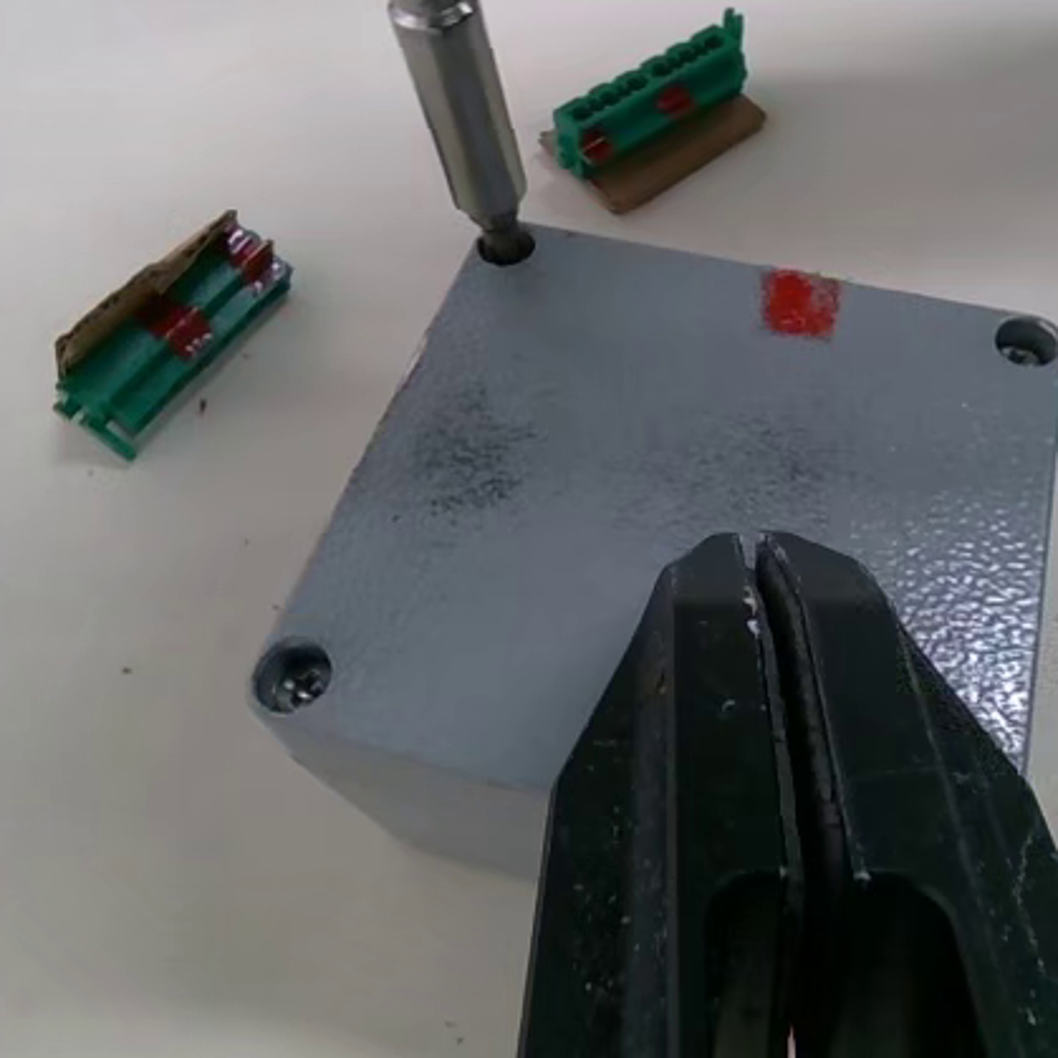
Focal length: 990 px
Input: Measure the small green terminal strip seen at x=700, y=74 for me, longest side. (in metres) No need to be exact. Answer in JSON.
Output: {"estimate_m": 0.04}
